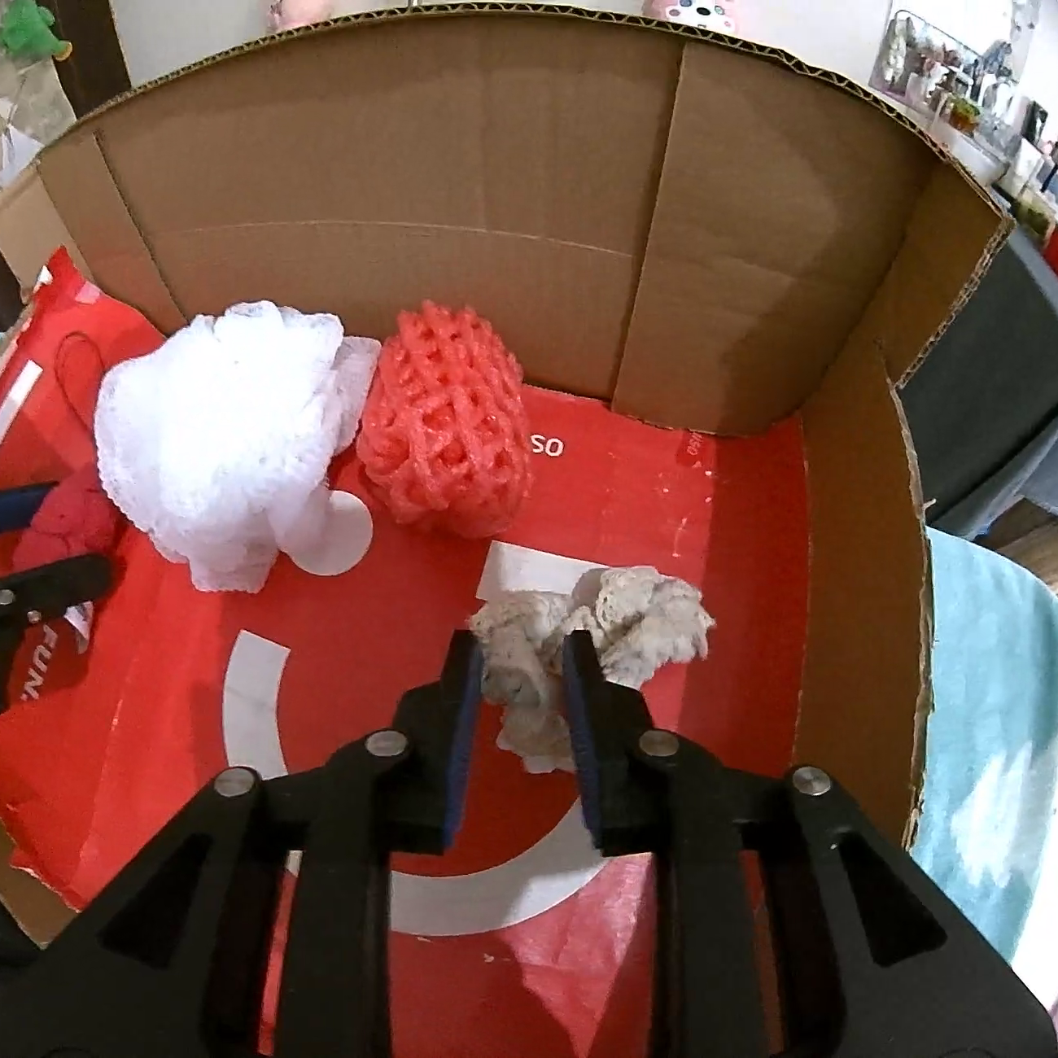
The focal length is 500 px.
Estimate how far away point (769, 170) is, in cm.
9.0
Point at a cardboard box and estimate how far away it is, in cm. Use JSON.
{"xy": [695, 229], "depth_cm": 11.3}
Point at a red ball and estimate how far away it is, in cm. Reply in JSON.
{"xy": [442, 446], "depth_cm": 11.8}
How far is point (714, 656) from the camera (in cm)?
14.6
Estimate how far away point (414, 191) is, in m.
0.12
